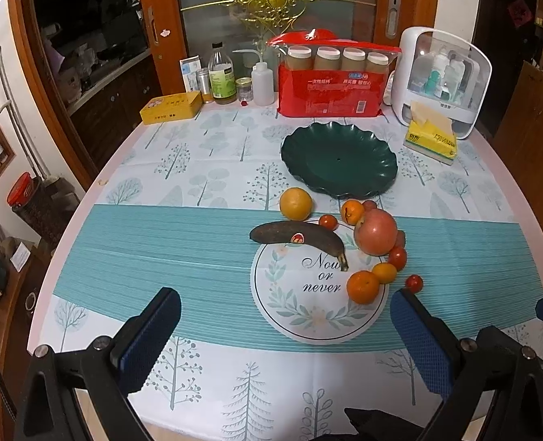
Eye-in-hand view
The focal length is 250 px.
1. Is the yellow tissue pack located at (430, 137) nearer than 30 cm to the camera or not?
no
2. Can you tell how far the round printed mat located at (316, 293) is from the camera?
33.5 cm
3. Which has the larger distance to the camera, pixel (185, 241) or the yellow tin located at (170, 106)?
the yellow tin located at (170, 106)
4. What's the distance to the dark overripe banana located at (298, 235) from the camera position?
36.5 cm
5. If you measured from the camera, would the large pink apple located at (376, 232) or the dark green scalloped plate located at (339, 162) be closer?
the large pink apple
